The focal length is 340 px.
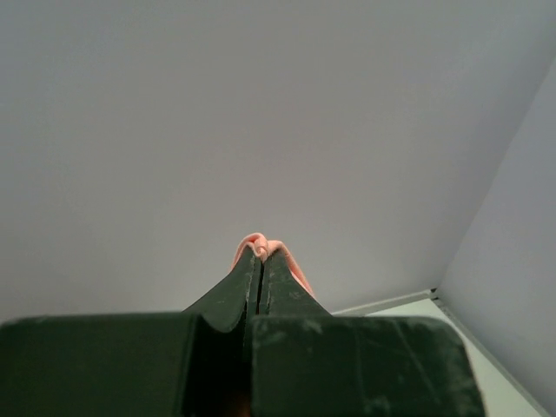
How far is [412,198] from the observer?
0.796 m

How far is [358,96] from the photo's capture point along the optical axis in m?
0.589

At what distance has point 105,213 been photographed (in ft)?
1.824

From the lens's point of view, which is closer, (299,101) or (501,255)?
(299,101)

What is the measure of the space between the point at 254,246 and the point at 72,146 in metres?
0.461

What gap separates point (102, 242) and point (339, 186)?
1.495 ft

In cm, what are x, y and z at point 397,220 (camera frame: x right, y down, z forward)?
(28.3, 1.6, 82.2)

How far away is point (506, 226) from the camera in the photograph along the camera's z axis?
0.846 meters

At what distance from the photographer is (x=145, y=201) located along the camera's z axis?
56.9 centimetres

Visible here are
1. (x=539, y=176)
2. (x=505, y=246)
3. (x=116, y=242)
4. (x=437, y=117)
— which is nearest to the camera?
(x=116, y=242)

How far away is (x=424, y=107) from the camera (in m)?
0.651

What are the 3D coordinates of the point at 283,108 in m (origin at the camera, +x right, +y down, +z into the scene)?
(0.005, -0.172, 0.554)

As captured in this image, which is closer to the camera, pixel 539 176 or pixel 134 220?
pixel 134 220

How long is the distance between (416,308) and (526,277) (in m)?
0.297

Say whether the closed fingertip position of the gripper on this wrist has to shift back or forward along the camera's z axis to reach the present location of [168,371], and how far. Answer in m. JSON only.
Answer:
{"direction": "back", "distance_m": 0.117}

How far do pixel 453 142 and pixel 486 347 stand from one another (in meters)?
0.602

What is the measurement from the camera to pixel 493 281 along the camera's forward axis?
90.1cm

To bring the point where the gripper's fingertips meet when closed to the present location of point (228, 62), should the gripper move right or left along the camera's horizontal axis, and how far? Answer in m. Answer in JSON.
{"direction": "left", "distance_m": 0.069}

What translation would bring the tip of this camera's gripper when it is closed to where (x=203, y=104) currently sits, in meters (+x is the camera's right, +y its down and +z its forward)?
(-0.109, -0.179, 0.358)

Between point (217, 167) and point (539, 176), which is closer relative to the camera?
point (217, 167)

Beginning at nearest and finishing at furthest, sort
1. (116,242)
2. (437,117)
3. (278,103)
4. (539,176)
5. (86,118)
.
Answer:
(86,118) < (278,103) < (116,242) < (437,117) < (539,176)

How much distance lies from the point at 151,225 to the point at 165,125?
187 mm

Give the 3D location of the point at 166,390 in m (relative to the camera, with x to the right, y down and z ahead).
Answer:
(-0.011, 0.017, 0.032)

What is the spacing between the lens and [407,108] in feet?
2.093

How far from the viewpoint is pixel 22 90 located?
16.58 inches

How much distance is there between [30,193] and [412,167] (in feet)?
2.298

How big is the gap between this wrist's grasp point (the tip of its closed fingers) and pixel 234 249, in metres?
0.558
